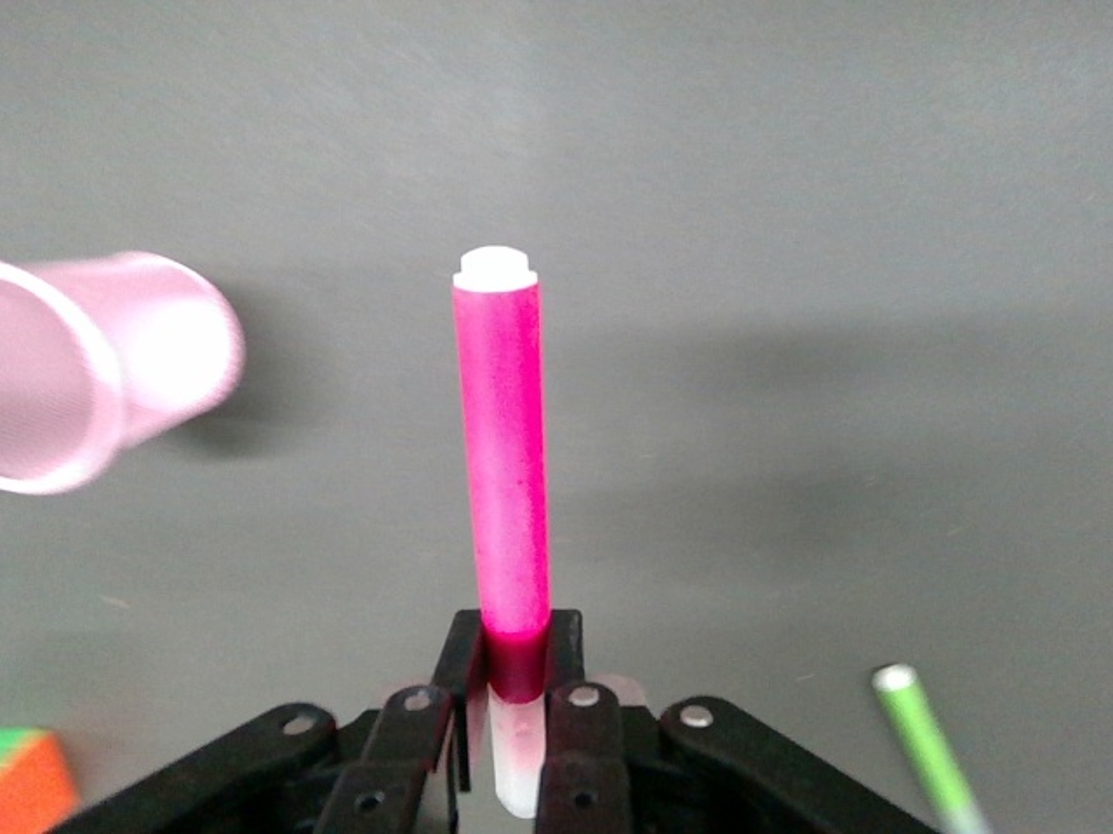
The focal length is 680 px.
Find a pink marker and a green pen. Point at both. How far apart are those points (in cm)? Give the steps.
Pink marker: at (499, 463), depth ≈ 12.2 cm
Green pen: at (920, 744), depth ≈ 37.3 cm
Offset across the image ≈ 27.3 cm
Depth offset = 37.3 - 12.2 = 25.1 cm
Straight-line distance = √(offset across the image² + depth offset²) = √(27.3² + 25.1²) = 37.1 cm
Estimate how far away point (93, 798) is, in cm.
43.6
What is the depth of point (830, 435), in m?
0.335
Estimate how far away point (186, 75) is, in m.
0.302
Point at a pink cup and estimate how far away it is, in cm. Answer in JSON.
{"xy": [108, 367], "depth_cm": 25.7}
